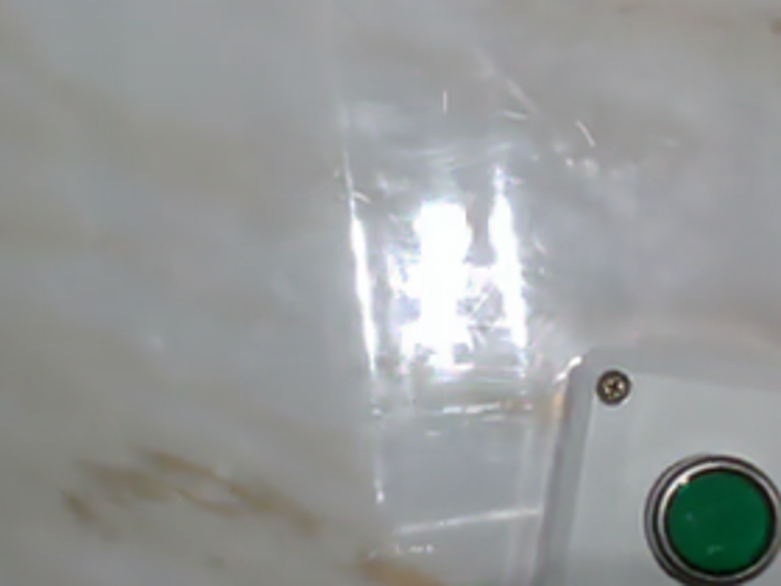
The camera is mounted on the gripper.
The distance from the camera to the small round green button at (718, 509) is 28 cm.
